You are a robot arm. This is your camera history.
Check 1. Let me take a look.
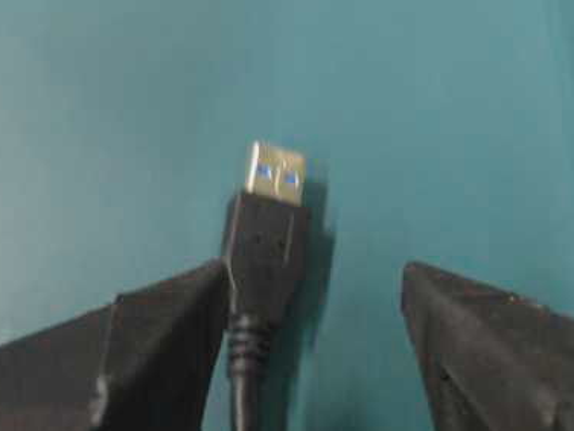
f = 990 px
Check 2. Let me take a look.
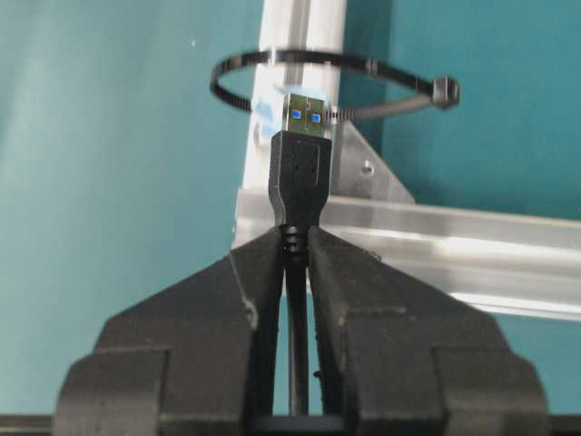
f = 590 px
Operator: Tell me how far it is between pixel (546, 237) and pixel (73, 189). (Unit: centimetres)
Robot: 16.9cm.
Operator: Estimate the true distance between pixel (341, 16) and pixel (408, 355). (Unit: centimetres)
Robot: 16.3cm.
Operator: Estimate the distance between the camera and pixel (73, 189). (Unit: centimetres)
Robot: 22.3cm.
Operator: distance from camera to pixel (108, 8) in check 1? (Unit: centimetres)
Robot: 23.9cm.
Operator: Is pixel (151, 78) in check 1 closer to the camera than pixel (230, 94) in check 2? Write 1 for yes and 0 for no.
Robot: 0
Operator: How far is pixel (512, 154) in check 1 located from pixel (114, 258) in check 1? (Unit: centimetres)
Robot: 8.5cm.
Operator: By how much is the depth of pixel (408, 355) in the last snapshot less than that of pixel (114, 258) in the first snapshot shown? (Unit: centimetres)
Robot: 12.7cm.
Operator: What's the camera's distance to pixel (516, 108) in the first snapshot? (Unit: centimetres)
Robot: 21.3cm.
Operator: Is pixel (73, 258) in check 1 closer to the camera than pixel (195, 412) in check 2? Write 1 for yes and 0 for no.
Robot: 0
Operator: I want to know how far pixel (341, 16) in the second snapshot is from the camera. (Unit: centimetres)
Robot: 20.9cm.
